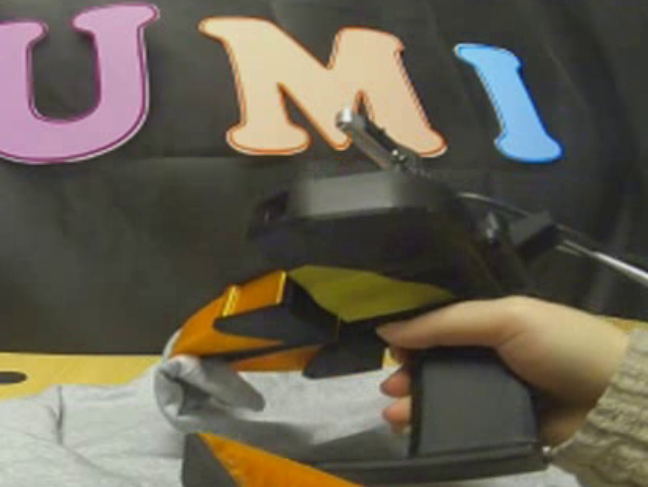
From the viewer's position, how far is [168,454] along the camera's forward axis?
0.291m

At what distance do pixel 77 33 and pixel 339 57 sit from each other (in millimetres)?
423

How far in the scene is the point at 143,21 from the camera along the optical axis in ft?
2.172

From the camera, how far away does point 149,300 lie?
646 mm

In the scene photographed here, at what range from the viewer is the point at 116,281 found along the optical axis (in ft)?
2.065

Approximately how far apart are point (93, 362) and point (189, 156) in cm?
34.3

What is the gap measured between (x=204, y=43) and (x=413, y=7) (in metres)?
0.448

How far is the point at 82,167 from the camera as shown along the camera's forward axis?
61.6 cm

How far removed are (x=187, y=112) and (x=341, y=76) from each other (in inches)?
10.80

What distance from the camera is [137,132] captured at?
640 millimetres

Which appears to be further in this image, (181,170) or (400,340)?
(181,170)

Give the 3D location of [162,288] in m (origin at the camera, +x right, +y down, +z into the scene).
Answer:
(-0.219, 0.070, 0.653)

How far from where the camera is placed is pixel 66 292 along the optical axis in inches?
23.71

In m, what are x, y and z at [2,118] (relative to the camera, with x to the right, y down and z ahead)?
(-0.426, -0.208, 0.568)

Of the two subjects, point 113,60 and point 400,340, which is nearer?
point 400,340

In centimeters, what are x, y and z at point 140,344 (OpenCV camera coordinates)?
(-24.5, 15.9, 63.9)

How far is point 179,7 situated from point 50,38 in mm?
213

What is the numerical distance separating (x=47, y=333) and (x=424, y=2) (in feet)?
3.122

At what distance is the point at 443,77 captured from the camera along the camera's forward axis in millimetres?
853

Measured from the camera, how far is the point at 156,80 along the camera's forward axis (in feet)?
2.160
